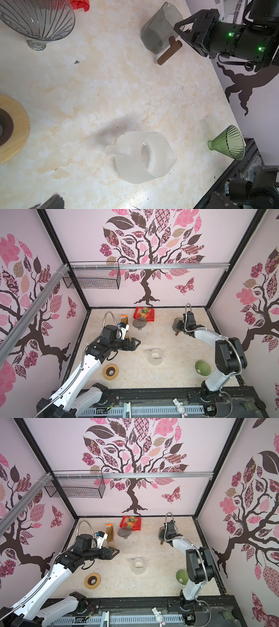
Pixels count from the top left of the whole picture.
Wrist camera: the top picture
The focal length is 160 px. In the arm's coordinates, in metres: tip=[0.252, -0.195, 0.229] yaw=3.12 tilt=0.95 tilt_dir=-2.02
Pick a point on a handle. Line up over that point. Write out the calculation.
Handle: at (168, 53)
Where the gripper would land: (69, 189)
Gap right in the picture ≈ 0.201 m
Gap up in the picture ≈ 0.316 m
Picture right, in the arm's axes = (cos(yaw), sin(yaw)) = (cos(3.12), sin(3.12)) = (-1.000, 0.022)
Picture up, in the arm's axes = (-sin(yaw), cos(yaw)) = (-0.022, -1.000)
Move = gap right × picture right + gap up × picture up = 0.201 × (-1.000, 0.022) + 0.316 × (-0.022, -1.000) = (-0.208, -0.312) m
Goal = tip + move = (0.252, -0.195) + (-0.208, -0.312) = (0.044, -0.507) m
Distance to move = √((-0.208)² + (-0.312)²) = 0.375 m
Lined up to begin with (within 0.02 m)? 0.375 ≥ 0.02, so no
